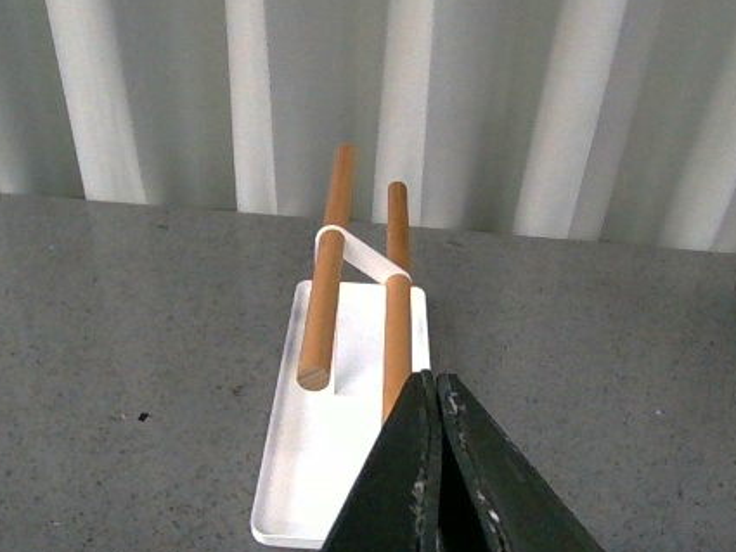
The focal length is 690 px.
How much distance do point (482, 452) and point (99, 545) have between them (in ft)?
1.182

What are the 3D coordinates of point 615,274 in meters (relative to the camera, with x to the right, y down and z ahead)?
(0.232, -0.002, 0.650)

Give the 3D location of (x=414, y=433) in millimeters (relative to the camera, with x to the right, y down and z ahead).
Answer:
(6, 19, 83)

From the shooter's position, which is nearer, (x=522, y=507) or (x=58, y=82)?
(x=522, y=507)

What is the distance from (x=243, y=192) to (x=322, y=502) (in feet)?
1.218

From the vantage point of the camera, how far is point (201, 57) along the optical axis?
63.7 cm

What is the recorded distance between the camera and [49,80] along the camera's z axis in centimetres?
66.3

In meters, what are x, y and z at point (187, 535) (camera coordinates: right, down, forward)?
(-0.100, 0.144, 0.385)

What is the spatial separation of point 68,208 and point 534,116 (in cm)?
47.0

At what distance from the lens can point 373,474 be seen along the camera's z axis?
0.076 metres

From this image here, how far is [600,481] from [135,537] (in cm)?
27.8

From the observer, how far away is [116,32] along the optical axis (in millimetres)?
596

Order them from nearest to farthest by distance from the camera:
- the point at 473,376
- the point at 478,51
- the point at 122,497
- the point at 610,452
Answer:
the point at 122,497
the point at 610,452
the point at 473,376
the point at 478,51

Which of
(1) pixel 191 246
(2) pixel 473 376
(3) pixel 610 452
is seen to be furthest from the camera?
(1) pixel 191 246

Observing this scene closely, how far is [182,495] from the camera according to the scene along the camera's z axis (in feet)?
1.337

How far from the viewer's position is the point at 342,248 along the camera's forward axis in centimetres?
38.6

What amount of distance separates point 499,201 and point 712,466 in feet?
1.079

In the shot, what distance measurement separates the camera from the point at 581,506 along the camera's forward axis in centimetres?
41.9

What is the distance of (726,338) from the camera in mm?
572

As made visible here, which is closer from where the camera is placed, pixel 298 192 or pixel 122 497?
pixel 122 497

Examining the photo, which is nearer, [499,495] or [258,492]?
[499,495]

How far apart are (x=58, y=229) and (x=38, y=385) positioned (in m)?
0.228

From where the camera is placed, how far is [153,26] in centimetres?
61.3
